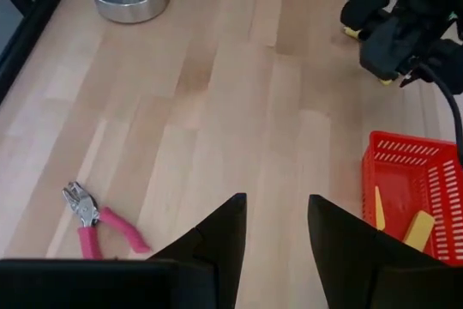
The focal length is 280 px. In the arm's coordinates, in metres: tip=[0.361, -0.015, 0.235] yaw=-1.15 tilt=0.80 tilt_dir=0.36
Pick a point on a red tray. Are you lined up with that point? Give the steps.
Red tray: pixel (411, 166)
Going straight down, the gripper lands at: (248, 263)
Offset right in the image ≈ 0.227 m
Offset up in the image ≈ 0.126 m
Image right, in the arm's axes = (cos(yaw), sin(yaw)) = (cos(-1.15), sin(-1.15)) = (0.408, -0.913)
Image up, in the arm's axes = (-sin(yaw), cos(yaw)) = (0.913, 0.408)
Move = offset right × image right + offset up × image up = 0.227 × (0.408, -0.913) + 0.126 × (0.913, 0.408) = (0.208, -0.156) m
Target = tip + move = (0.361, -0.015) + (0.208, -0.156) = (0.569, -0.171) m
Distance to move = √(0.208² + (-0.156)²) = 0.260 m
Lined up (within 0.02 m)? 0.260 ≥ 0.02, so no
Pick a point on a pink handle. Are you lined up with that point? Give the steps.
Pink handle: pixel (109, 217)
Going straight down, the gripper lands at: (248, 263)
Offset right in the image ≈ -0.167 m
Offset up in the image ≈ 0.050 m
Image right, in the arm's axes = (cos(yaw), sin(yaw)) = (cos(-1.15), sin(-1.15)) = (0.408, -0.913)
Image up, in the arm's axes = (-sin(yaw), cos(yaw)) = (0.913, 0.408)
Move = offset right × image right + offset up × image up = -0.167 × (0.408, -0.913) + 0.050 × (0.913, 0.408) = (-0.022, 0.173) m
Target = tip + move = (0.361, -0.015) + (-0.022, 0.173) = (0.339, 0.158) m
Distance to move = √((-0.022)² + 0.173²) = 0.174 m
Lined up (within 0.02 m)? 0.174 ≥ 0.02, so no
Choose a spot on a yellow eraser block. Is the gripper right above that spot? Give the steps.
Yellow eraser block: pixel (417, 234)
Going straight down, the gripper lands at: (248, 263)
Offset right in the image ≈ 0.210 m
Offset up in the image ≈ 0.032 m
Image right, in the arm's axes = (cos(yaw), sin(yaw)) = (cos(-1.15), sin(-1.15)) = (0.408, -0.913)
Image up, in the arm's axes = (-sin(yaw), cos(yaw)) = (0.913, 0.408)
Move = offset right × image right + offset up × image up = 0.210 × (0.408, -0.913) + 0.032 × (0.913, 0.408) = (0.115, -0.179) m
Target = tip + move = (0.361, -0.015) + (0.115, -0.179) = (0.476, -0.194) m
Distance to move = √(0.115² + (-0.179)²) = 0.213 m
Lined up (within 0.02 m)? 0.213 ≥ 0.02, so no
